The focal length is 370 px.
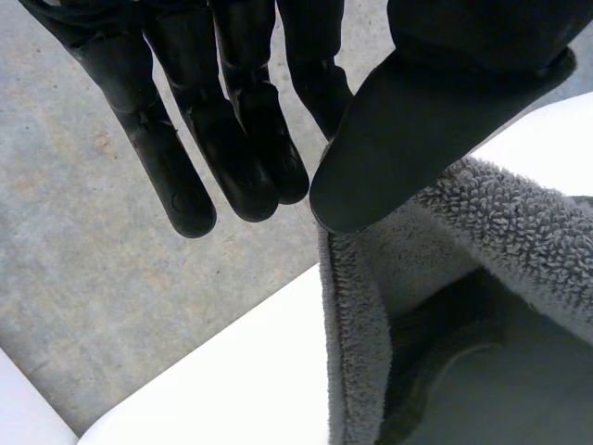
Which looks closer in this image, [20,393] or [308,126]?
[20,393]

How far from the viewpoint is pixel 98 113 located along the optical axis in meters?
0.630

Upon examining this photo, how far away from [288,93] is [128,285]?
477mm

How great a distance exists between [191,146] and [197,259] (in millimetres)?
212

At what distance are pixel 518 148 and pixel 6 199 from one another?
921 millimetres

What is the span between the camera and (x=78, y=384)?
638mm

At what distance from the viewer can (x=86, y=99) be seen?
62.4 cm

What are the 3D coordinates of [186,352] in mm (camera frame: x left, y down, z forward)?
(210, 242, 688)

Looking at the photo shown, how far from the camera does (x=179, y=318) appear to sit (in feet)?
2.242

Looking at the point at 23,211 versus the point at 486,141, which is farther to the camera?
the point at 486,141

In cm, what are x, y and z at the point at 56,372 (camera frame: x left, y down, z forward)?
(42.0, 25.5, 62.7)

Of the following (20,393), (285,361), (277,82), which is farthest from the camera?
(277,82)

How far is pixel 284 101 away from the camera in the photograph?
72.5 cm

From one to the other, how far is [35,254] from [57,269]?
0.042m

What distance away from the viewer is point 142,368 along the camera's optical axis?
2.192 feet

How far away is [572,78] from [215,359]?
3.621ft

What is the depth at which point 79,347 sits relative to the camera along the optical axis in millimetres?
636

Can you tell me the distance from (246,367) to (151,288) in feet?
0.868

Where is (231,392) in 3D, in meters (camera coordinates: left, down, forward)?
(0.086, 0.217, 0.470)

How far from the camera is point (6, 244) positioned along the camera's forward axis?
598 mm

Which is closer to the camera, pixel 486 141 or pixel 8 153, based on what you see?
pixel 8 153

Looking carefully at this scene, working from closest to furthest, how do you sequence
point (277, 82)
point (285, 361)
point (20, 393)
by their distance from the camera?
point (285, 361) → point (20, 393) → point (277, 82)

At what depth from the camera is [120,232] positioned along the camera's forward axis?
648 mm
